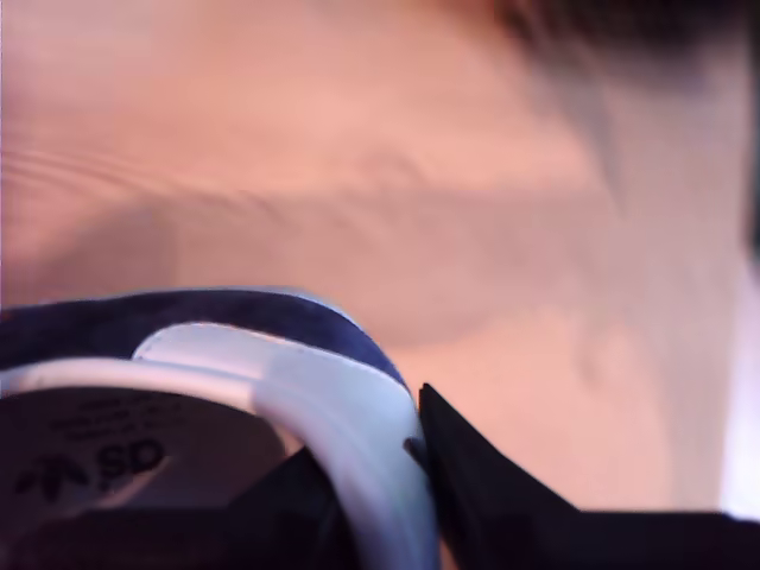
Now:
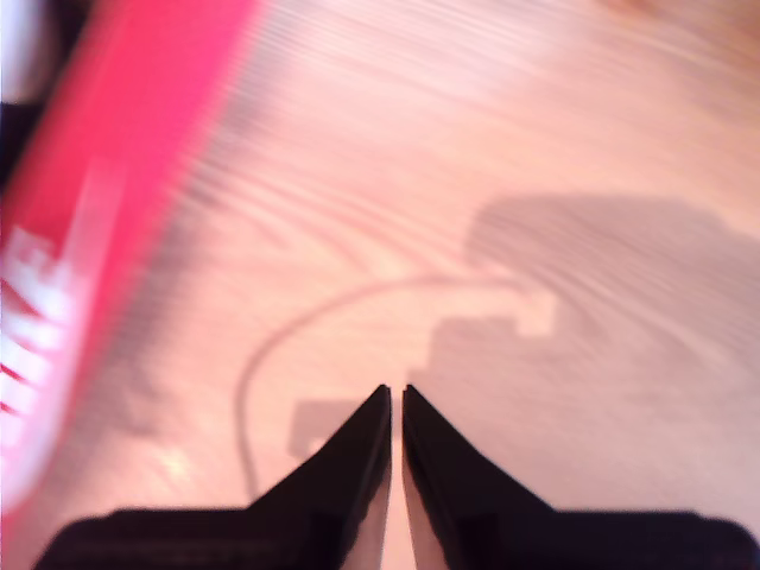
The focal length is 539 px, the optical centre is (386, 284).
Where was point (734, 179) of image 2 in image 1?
[370, 80]
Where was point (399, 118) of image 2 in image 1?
[101, 81]
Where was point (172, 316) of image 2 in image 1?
out of view
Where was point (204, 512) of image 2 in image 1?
on the gripper
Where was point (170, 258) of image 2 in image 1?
out of view
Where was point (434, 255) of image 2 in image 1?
[151, 185]
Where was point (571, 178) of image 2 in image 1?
[245, 104]
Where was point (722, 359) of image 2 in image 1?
[376, 219]
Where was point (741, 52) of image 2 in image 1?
out of view
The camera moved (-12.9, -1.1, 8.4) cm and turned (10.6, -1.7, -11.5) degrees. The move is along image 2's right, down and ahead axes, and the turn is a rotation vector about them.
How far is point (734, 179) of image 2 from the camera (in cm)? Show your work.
Same point in image 1: (370, 80)
Lens distortion: small
Without the rotation = (370, 80) rotated by (-10.6, 1.7, 11.5) degrees = (416, 189)
Disparity in x = 416 - 734 = -318 px
Pixels from centre = 416 - 386 = 30 px
Depth = (focal length * move right - pixels from centre * move ahead) / disparity = (539 * (-12.9) - 30 * 8.4) / (-318) = (-6953.1 - 252) / (-318) = -7205.1 / (-318) = 22.7 cm
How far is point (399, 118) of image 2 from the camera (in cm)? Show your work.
Same point in image 1: (101, 81)
Lens distortion: small
Without the rotation = (101, 81) rotated by (-10.6, 1.7, 11.5) degrees = (170, 143)
Disparity in x = 170 - 399 = -229 px
Pixels from centre = 170 - 386 = -216 px
Depth = (focal length * move right - pixels from centre * move ahead) / disparity = (539 * (-12.9) - (-216) * 8.4) / (-229) = (-6953.1 - (-1814.4)) / (-229) = -5138.7 / (-229) = 22.4 cm
